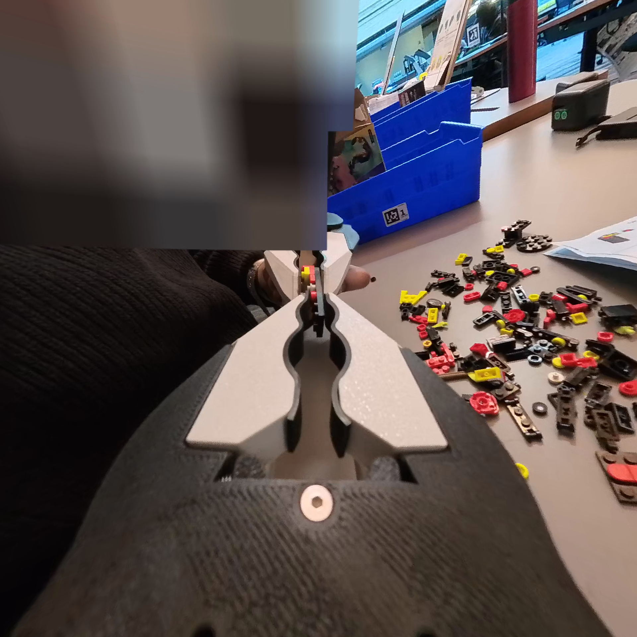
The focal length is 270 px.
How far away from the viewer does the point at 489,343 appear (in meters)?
0.23

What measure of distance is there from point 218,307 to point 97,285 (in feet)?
0.37

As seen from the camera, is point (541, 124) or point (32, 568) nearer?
point (32, 568)

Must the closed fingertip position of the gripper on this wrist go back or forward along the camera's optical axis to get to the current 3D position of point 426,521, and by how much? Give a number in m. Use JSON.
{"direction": "back", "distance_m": 0.105}

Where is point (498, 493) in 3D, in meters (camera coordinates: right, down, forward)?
(0.037, 0.036, 0.055)

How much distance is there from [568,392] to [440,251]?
0.815 feet

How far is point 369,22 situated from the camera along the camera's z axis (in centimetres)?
448.0

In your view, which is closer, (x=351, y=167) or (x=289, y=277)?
(x=289, y=277)

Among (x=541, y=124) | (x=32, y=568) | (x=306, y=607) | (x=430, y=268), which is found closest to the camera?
(x=306, y=607)

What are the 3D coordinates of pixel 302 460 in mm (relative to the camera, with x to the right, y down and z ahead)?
(-13, 117, 219)

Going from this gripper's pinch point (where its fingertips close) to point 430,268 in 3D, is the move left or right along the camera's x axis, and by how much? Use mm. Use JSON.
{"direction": "right", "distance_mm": 147}

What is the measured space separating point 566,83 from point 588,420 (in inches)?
29.60

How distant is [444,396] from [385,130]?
89.3cm

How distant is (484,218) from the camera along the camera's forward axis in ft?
1.29

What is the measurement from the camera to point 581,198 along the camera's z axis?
1.087ft

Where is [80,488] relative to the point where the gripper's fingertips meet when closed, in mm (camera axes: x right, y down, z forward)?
(-141, 115, 5)

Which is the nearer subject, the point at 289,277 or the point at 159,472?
the point at 159,472

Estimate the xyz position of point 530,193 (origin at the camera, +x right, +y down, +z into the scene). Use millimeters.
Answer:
(310, -183, 391)

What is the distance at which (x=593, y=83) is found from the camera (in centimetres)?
46.0

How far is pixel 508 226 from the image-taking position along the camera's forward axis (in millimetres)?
323

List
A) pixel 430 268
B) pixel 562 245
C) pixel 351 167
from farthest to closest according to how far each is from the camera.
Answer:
pixel 351 167, pixel 430 268, pixel 562 245

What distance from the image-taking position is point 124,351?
0.19 metres

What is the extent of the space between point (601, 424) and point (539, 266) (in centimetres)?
17.8

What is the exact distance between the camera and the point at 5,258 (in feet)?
0.53

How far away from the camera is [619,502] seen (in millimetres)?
131

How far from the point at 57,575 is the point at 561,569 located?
0.278 ft

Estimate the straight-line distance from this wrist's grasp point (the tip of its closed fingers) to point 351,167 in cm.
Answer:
44.6
